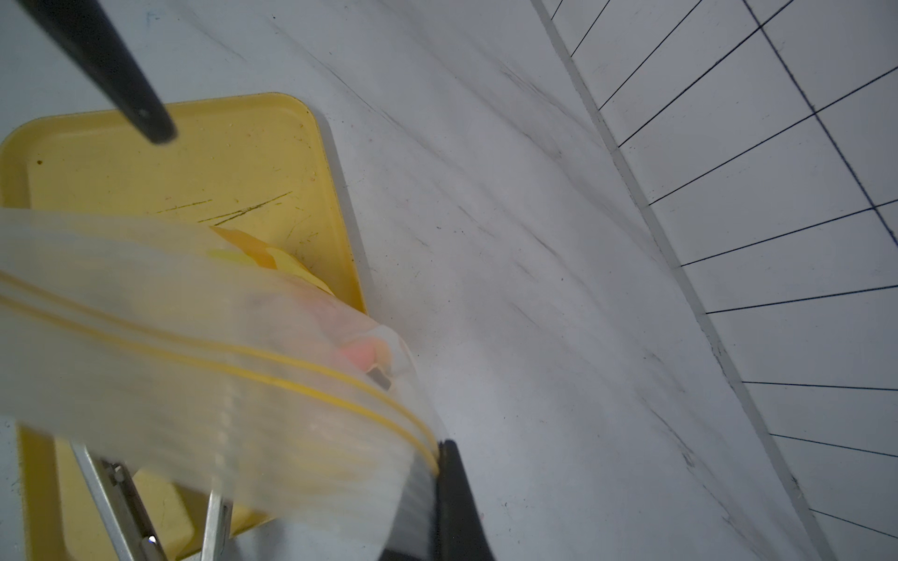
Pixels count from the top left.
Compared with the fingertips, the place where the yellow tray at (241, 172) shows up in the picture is higher.
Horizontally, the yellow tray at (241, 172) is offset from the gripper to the left.
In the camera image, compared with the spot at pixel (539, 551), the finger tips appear higher.
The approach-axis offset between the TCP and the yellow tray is 21.3 centimetres.
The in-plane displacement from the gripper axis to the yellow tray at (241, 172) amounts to 16.8 centimetres to the left and 4.6 centimetres up.
